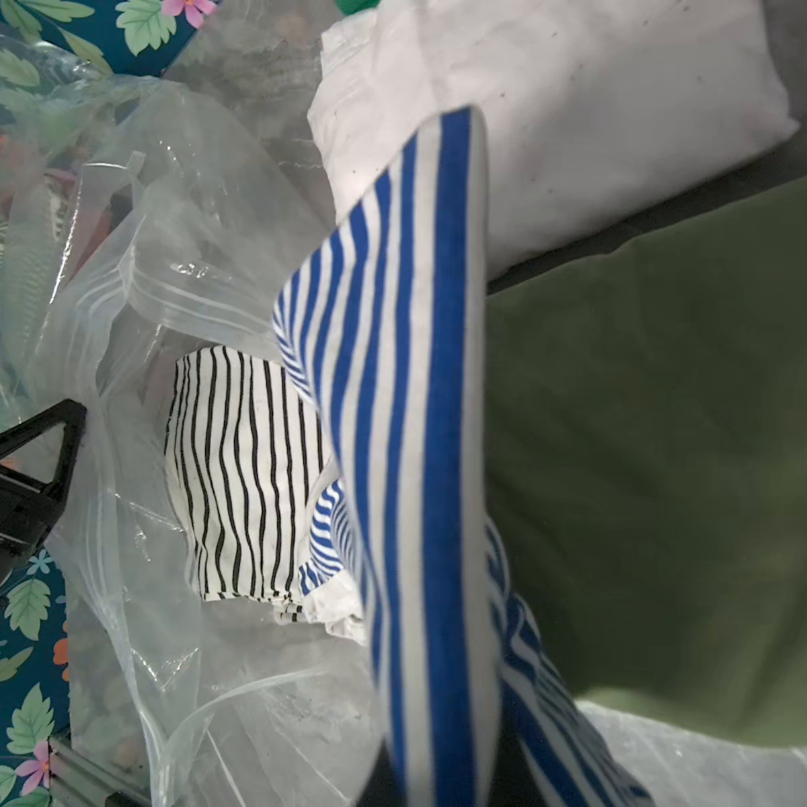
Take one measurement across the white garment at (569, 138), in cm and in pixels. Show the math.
Actual size ~ 26.0 cm
Edges: (314, 138), (787, 138)
Size in the image = 787 - 314 = 473 px
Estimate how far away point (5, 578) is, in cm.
28.2
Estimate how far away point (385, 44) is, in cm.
25.8
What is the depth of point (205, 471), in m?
0.365
